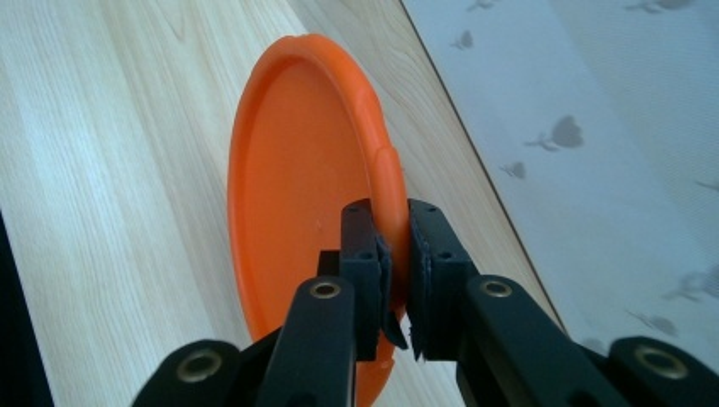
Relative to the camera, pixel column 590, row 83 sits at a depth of 0.18 metres.
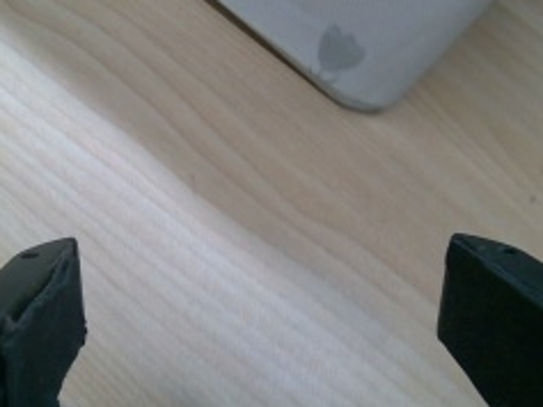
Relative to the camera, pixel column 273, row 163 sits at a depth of 0.19 metres.
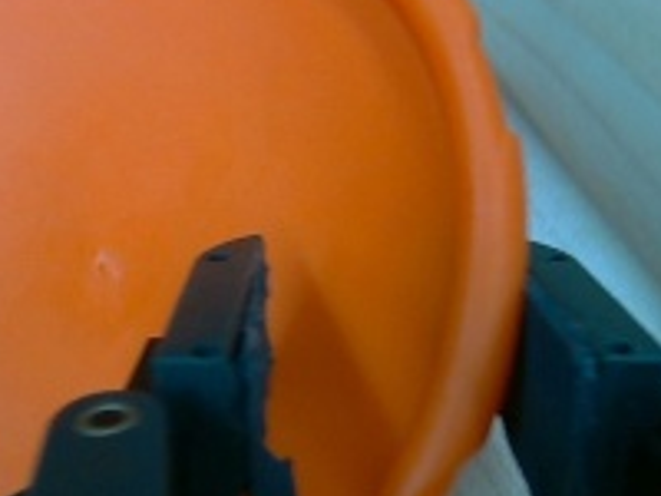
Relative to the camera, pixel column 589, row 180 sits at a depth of 0.13 metres.
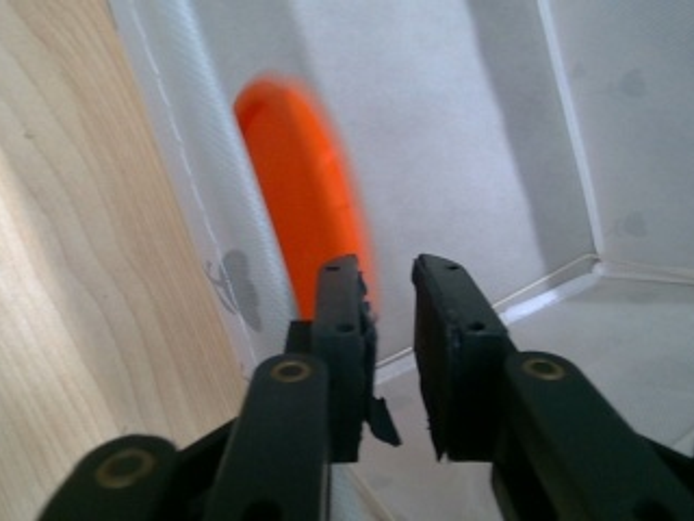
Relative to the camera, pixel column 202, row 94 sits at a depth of 0.09 metres.
